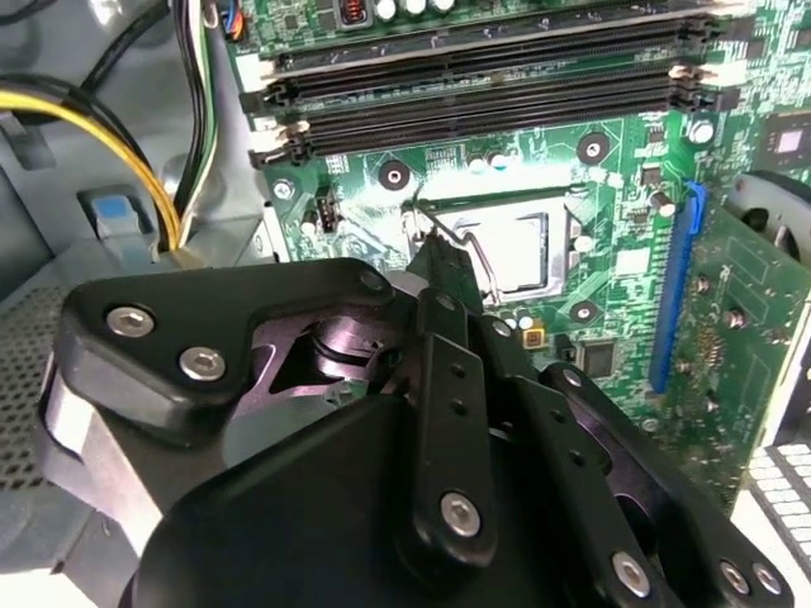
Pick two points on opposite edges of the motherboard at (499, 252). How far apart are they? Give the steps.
Real size ≈ 18.9 cm
Endpoints: (278, 252), (798, 252)
Apparent size = 798 - 278 = 520 px
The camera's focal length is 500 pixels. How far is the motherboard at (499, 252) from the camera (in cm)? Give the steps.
Depth = focal length · real size / apparent size = 500 · 18.9 / 520 = 18.2 cm
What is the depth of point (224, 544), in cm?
5.4
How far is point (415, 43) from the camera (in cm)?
14.8
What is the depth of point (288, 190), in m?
0.194
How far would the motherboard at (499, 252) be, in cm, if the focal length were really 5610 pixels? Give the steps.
Depth = focal length · real size / apparent size = 5610 · 18.9 / 520 = 203.9 cm
